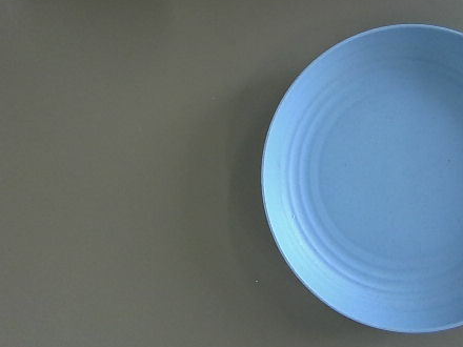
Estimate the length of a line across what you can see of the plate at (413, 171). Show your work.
Physical size ≈ 23.0 cm
Opposite edges: (412, 24), (412, 331)
Apparent size = 331 - 24 = 307 px
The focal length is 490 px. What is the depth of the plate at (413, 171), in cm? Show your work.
Distance from the camera = focal length × physical size / apparent size = 490 × 23.0 / 307 = 36.7 cm
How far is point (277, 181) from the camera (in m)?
0.370
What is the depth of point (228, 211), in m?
0.383
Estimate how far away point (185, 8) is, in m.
0.390
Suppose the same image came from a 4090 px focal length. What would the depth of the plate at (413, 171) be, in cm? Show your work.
Distance from the camera = focal length × physical size / apparent size = 4090 × 23.0 / 307 = 306.4 cm
